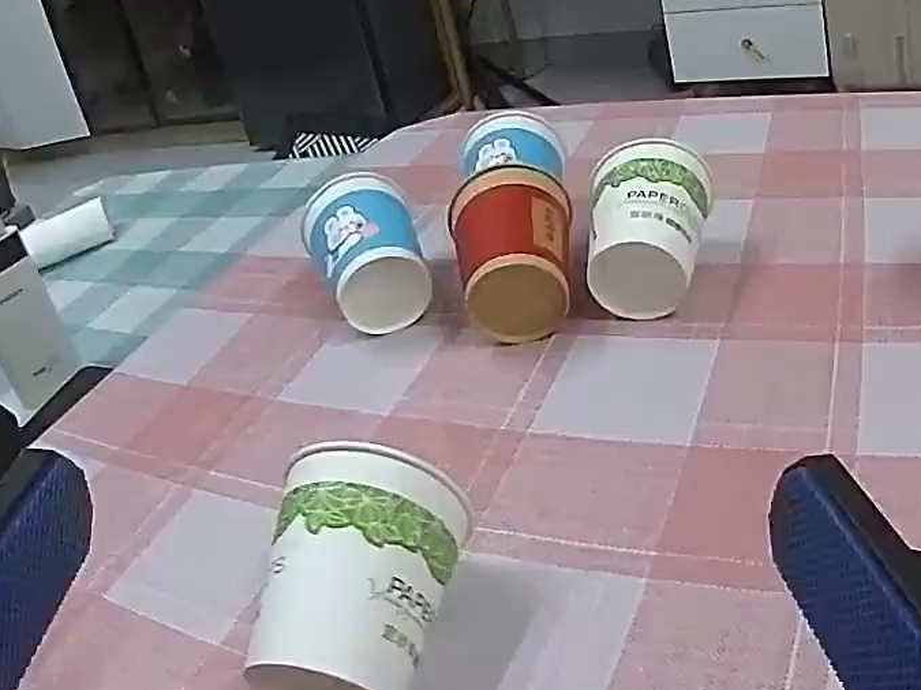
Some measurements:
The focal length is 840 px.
To centre the white power bank in the frame, would a right or left pan of the camera help? left
To bring the white-green cup horizontally closer to the white power bank, is moving it rightward in the image the wrong way? yes
